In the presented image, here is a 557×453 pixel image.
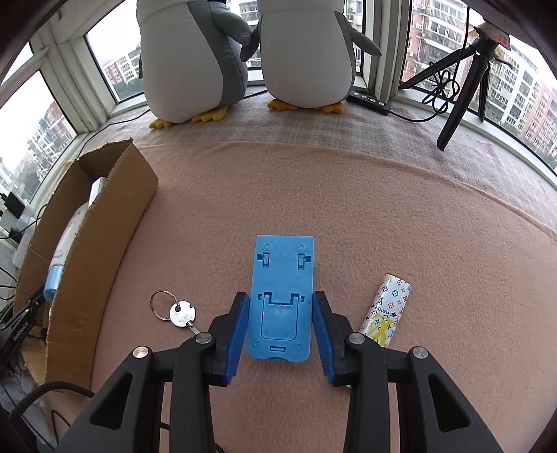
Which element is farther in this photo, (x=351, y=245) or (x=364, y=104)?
(x=364, y=104)

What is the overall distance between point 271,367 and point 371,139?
9.86 inches

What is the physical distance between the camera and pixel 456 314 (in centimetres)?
12.1

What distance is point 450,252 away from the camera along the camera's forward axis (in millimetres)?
144

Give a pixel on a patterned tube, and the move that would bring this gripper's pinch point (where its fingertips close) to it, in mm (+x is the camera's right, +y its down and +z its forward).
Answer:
(386, 312), offset (69, 9, -6)

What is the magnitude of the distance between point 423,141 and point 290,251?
0.801 ft

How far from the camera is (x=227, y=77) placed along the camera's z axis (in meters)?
0.223

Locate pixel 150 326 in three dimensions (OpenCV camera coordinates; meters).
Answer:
(-0.106, 0.068, 0.144)

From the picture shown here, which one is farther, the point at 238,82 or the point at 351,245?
the point at 238,82

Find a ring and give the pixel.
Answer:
(176, 310)

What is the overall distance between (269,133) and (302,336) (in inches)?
8.74

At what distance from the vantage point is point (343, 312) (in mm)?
137

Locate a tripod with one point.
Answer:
(471, 87)

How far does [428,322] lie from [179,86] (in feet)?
1.257

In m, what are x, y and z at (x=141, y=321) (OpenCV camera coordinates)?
(-0.117, 0.067, 0.146)

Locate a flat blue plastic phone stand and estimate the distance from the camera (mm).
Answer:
[283, 296], 113 mm

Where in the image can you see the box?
(91,244)

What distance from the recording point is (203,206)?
0.190 metres

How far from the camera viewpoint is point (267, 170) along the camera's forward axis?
0.662 ft

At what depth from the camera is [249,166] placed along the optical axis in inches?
8.17

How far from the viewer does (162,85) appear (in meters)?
0.213

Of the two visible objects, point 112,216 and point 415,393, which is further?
point 112,216
